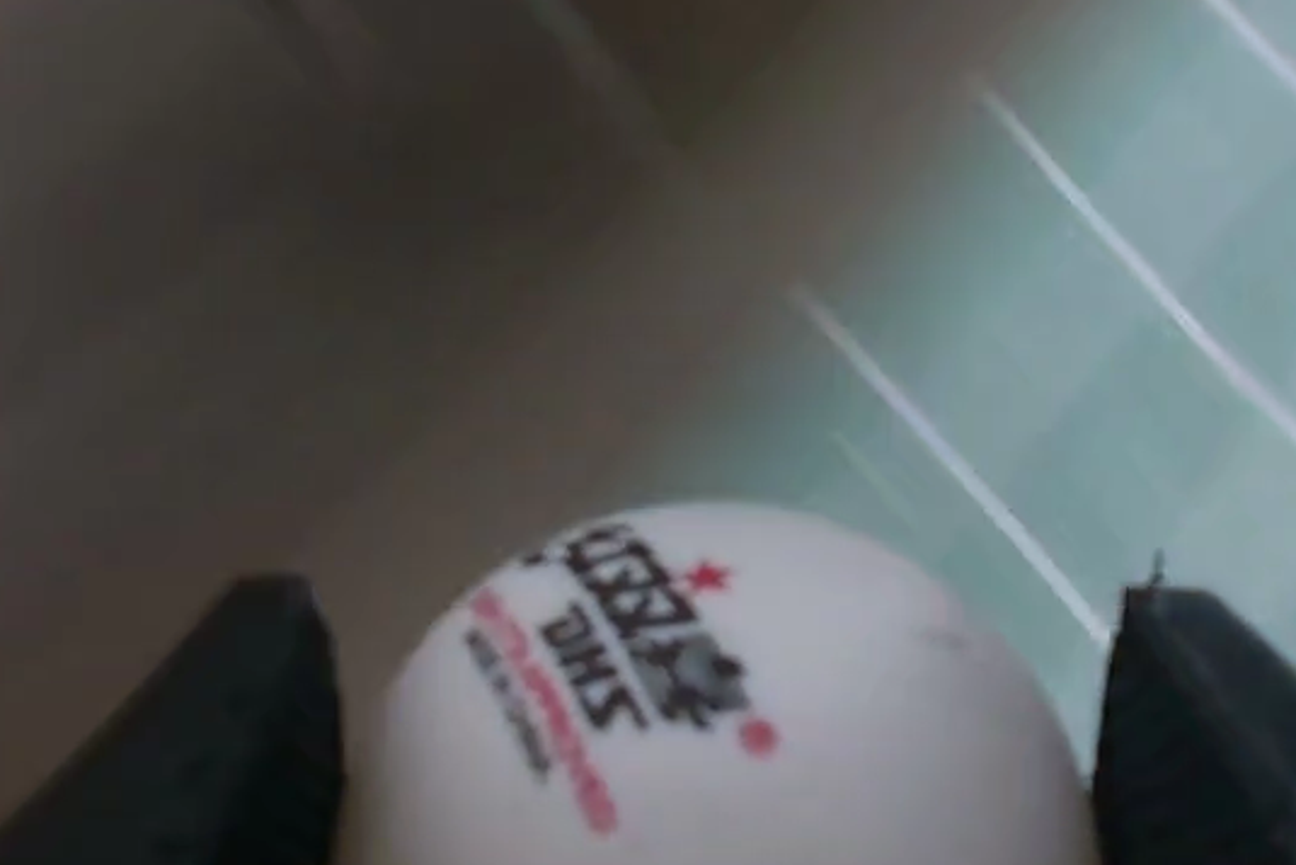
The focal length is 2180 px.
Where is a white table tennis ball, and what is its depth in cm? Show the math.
Pixel: (723, 825)
Edge pixels: (354, 777), (1079, 777)
Apparent span = 1079 - 354 = 725 px
Real span ~ 3.6 cm
Depth = focal length * real span / apparent span = 2180 * 3.6 / 725 = 10.8 cm
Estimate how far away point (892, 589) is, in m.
0.112
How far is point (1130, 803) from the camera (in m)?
0.110
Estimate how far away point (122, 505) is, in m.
0.268
